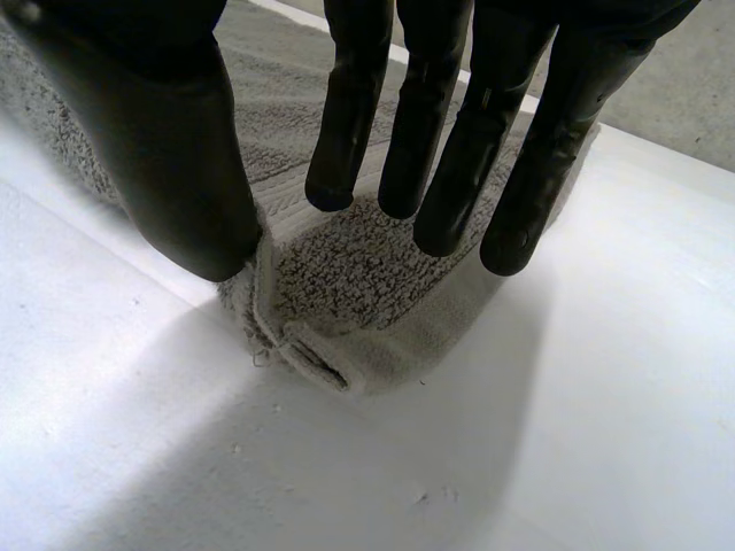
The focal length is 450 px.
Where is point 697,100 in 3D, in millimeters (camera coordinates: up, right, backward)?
(183, 357, -479)

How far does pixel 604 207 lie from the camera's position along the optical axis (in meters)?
0.339

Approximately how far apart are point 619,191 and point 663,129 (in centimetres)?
20.8

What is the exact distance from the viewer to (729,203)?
16.06 inches

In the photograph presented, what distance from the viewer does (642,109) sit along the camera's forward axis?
0.506m

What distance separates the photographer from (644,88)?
1.629 feet

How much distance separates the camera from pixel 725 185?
44.7cm

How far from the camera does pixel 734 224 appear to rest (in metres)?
0.368

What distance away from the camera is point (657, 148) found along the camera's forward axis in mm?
485

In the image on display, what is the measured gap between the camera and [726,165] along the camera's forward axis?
0.492m

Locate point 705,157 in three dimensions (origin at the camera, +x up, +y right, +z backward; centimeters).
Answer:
(12.6, 37.9, -49.6)

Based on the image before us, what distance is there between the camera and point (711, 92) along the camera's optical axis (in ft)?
1.544

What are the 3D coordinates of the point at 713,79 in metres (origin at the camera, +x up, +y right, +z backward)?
(0.200, 0.364, -0.466)

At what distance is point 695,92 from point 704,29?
0.060m
